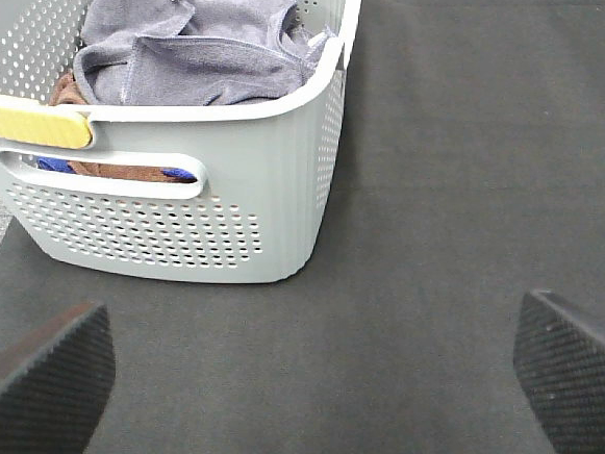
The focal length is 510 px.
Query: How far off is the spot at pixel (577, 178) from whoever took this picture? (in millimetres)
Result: 474
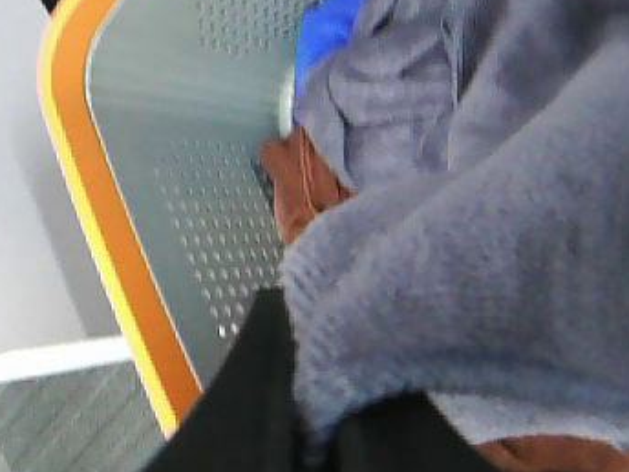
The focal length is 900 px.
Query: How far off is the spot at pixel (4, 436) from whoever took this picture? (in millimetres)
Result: 1840
